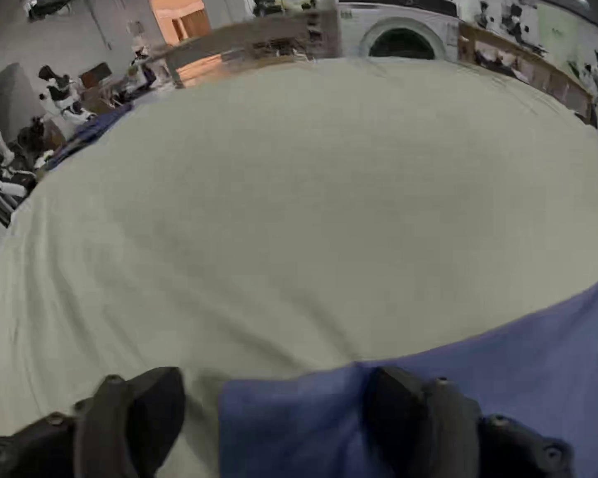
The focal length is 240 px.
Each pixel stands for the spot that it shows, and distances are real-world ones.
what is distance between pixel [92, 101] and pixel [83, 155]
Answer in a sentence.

A string stretched from pixel [92, 101] to pixel [83, 155] would measure 400.3 cm.

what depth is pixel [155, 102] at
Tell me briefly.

The range from the camera to pixel [155, 102] is 54.8 cm.

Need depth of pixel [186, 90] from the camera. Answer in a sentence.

The estimated depth of pixel [186, 90] from the camera is 54.8 cm.

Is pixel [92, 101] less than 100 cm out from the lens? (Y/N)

N

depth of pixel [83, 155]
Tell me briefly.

Pixel [83, 155] has a depth from the camera of 38.2 cm.

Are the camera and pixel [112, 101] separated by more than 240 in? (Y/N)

N

